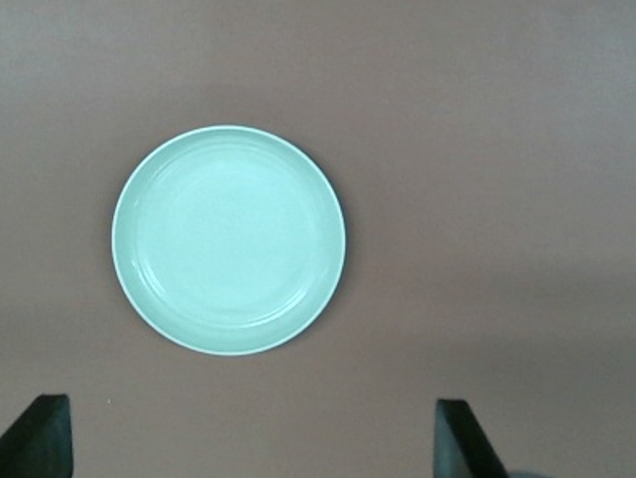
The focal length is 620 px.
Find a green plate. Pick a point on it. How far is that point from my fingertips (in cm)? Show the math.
Where the fingertips would meet: at (258, 413), depth ≈ 16.4 cm
Green plate: at (226, 229), depth ≈ 54.7 cm
Forward = object depth − fingertip depth = 54.7 − 16.4 = 38.3 cm
Right of the fingertips ≈ -5.4 cm
Down from the fingertips ≈ -2.3 cm
Straight-line distance = √(forward² + right² + down²) = √(38.3² + (-5.4)² + (-2.3)²) = 38.7 cm
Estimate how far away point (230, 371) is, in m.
0.564
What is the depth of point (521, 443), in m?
0.566
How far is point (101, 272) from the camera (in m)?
0.556
